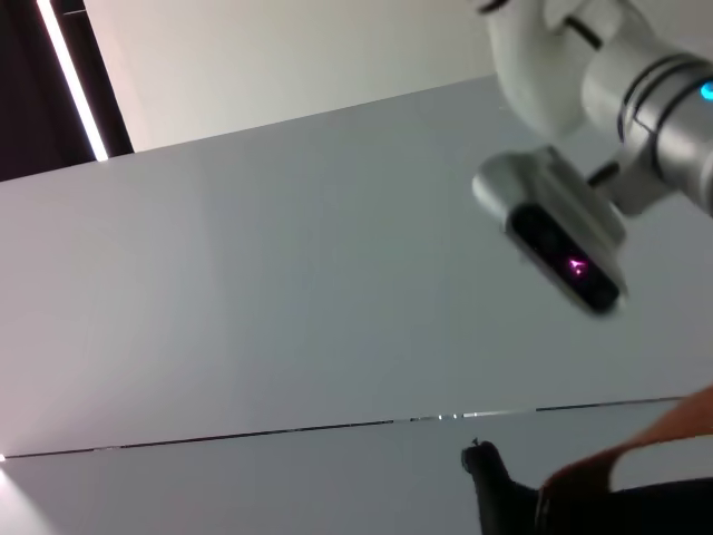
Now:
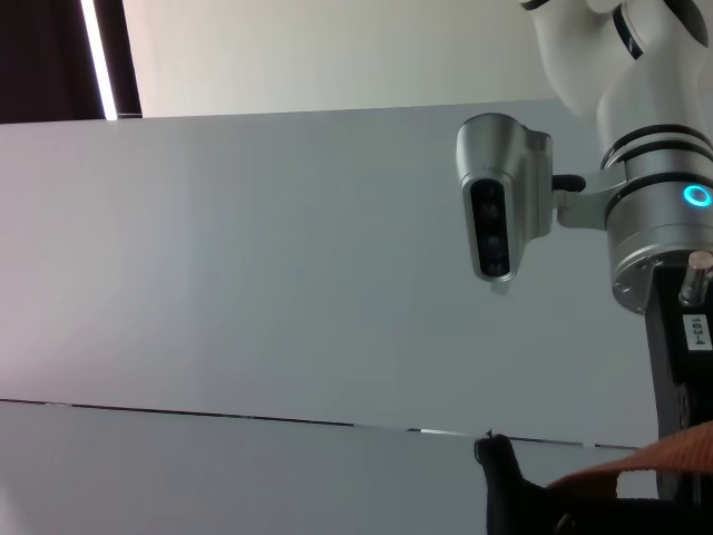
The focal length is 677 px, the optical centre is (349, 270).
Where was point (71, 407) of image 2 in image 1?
[120, 449]
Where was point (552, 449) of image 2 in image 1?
[607, 411]
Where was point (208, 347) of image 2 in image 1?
[245, 366]
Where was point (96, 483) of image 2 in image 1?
[158, 519]
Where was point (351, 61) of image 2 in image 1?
[331, 67]
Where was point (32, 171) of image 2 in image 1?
[43, 221]
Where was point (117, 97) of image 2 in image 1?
[106, 143]
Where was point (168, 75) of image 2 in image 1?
[153, 112]
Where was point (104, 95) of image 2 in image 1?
[93, 143]
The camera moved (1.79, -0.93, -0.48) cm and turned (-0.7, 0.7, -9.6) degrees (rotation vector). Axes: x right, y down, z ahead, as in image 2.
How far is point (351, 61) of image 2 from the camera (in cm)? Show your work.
Match in image 1: (331, 67)
Lens distortion: small
With the camera's turn undone = (331, 67) rotated by (0.7, -0.7, 9.6) degrees = (358, 57)
Parallax in x = 358 − 351 = 7 px, too small to triangulate
Depth by eye ≈ 188.5 cm
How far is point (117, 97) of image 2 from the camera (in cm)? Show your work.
Match in image 1: (106, 143)
Lens distortion: small
With the camera's turn undone = (106, 143) rotated by (0.7, -0.7, 9.6) degrees = (121, 94)
Parallax in x = 121 − 117 = 4 px, too small to triangulate
Depth by eye ≈ 254.4 cm
